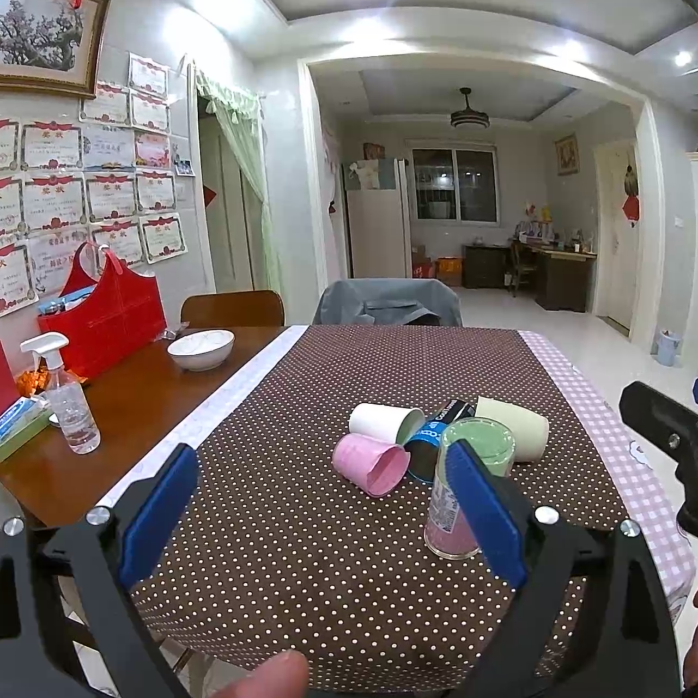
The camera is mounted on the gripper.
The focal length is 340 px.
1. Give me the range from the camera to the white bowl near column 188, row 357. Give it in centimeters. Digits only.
69.5
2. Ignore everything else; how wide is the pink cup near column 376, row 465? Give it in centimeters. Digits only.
5.5
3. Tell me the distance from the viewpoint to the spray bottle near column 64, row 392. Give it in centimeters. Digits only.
42.4
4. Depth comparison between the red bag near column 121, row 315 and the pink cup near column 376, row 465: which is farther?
red bag
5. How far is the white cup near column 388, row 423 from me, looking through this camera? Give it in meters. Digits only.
0.387
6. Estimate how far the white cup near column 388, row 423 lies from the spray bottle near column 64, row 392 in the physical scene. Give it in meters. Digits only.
0.494
